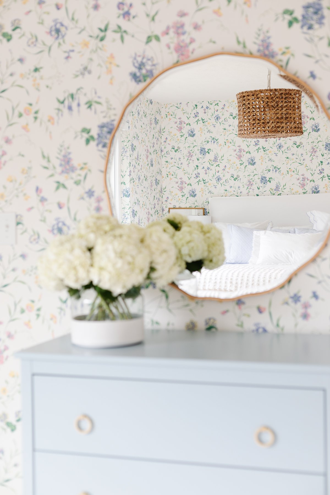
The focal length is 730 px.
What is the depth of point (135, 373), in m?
1.737
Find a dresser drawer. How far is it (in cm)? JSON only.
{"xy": [182, 421], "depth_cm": 171.2}
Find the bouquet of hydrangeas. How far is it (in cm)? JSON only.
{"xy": [127, 260], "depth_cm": 172.2}
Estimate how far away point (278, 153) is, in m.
2.232
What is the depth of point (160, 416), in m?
1.726
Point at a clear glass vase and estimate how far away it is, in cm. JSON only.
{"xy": [105, 307], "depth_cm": 184.0}
